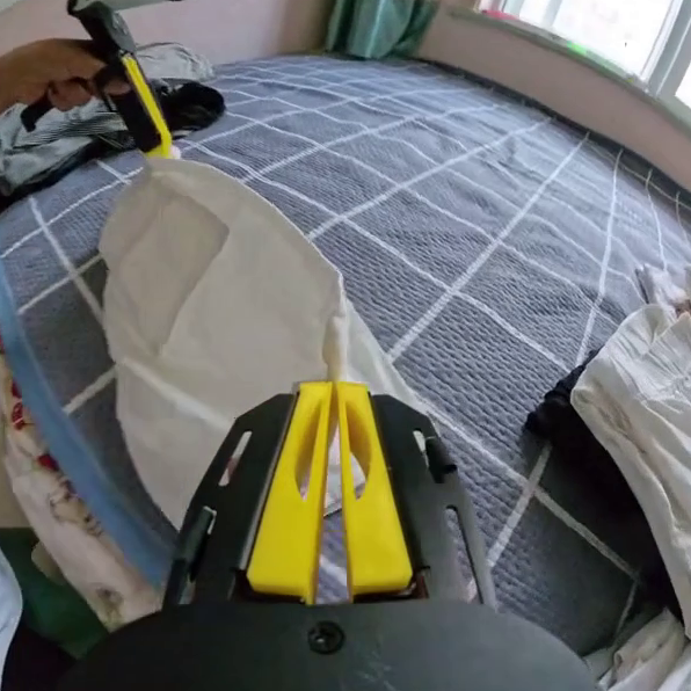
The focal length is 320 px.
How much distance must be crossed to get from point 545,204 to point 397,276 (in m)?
0.45

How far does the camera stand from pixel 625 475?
197mm

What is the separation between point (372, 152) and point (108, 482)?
63.8 centimetres

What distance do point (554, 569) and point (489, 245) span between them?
414 millimetres

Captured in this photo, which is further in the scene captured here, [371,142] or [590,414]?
[371,142]

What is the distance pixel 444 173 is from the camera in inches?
21.97

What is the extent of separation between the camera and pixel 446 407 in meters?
0.28

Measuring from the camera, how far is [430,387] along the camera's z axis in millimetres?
291

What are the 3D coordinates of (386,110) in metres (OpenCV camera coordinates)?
(0.105, -0.616, 0.735)

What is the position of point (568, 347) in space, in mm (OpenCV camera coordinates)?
(275, -6, 347)

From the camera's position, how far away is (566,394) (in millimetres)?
261

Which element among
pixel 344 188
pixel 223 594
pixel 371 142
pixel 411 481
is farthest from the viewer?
pixel 371 142

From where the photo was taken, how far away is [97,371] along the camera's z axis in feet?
0.83

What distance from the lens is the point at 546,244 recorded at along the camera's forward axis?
0.47m

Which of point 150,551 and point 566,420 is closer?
point 150,551

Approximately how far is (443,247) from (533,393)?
0.735 ft

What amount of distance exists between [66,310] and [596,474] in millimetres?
575

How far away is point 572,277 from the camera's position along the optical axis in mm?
427

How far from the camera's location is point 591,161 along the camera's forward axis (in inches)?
34.90

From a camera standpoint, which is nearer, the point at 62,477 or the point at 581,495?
the point at 62,477

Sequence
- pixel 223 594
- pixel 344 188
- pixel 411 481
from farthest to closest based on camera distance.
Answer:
pixel 344 188, pixel 411 481, pixel 223 594

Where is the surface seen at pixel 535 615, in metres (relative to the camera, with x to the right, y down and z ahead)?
(0.161, 0.217, 0.180)

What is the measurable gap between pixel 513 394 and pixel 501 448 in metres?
0.06
